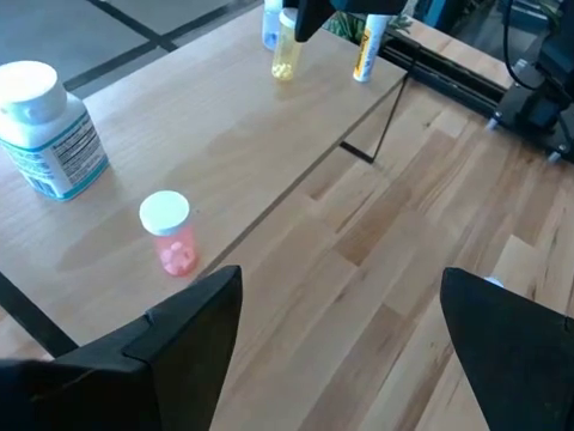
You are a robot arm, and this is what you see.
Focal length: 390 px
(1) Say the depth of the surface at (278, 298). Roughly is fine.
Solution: around 42cm
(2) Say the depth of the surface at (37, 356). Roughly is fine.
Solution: around 37cm
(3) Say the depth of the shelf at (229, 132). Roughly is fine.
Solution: around 34cm
